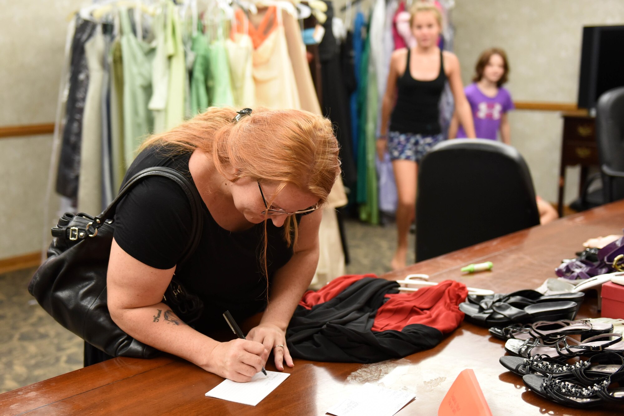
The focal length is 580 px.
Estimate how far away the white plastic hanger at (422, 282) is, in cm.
158.3
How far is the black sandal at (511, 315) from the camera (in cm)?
132.2
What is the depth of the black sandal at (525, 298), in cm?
139.6
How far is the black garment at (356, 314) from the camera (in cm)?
125.3
